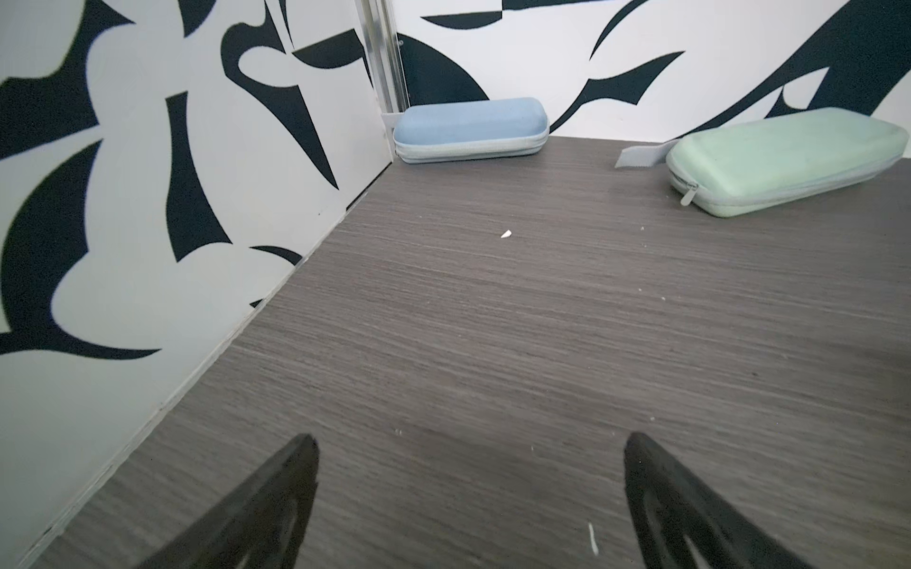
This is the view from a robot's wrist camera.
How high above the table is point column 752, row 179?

3.2 centimeters

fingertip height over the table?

7.6 centimeters

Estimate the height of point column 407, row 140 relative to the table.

3.1 centimeters

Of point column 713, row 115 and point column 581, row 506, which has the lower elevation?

point column 581, row 506

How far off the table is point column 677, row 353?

0.0 centimeters

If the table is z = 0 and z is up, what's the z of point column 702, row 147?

3.8 centimeters

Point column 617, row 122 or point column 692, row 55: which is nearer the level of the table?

point column 617, row 122

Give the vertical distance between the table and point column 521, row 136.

2.8 centimeters

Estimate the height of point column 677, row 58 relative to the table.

7.8 centimeters

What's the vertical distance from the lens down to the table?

17.6 centimeters

